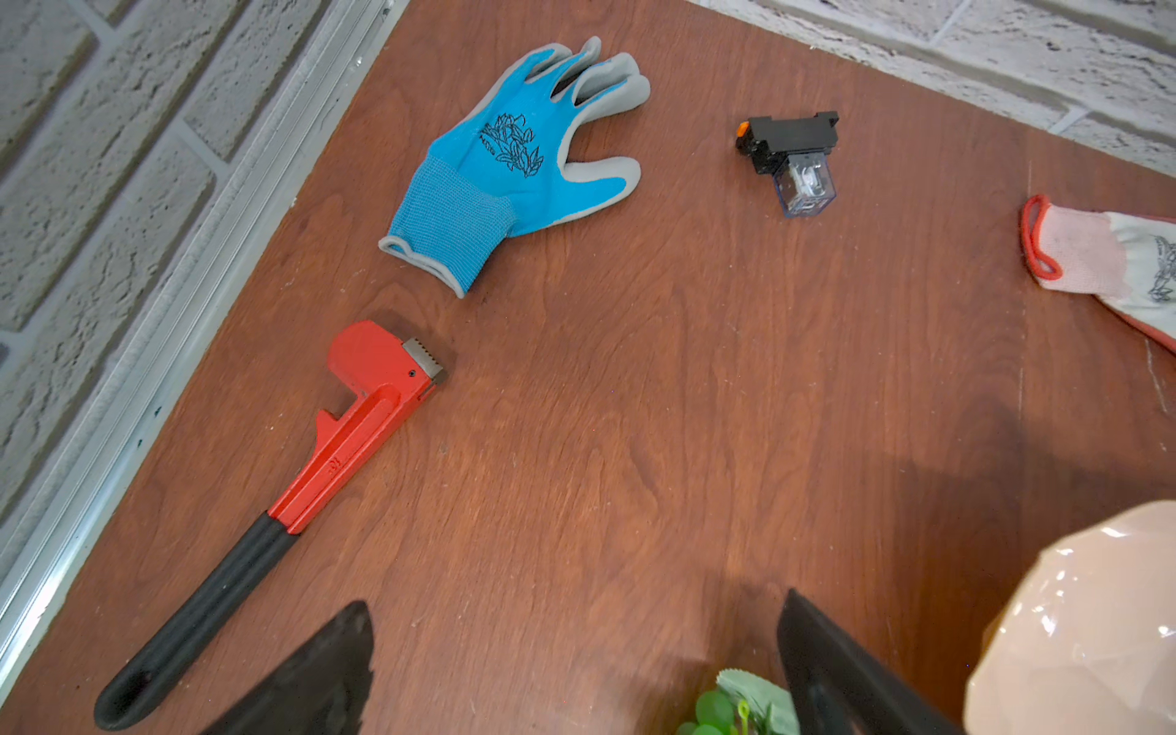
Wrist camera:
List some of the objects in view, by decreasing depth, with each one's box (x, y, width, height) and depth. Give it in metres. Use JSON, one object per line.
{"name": "blue glove", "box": [379, 37, 270, 261], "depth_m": 0.288}
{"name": "red pipe wrench", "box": [94, 321, 351, 409], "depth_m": 0.238}

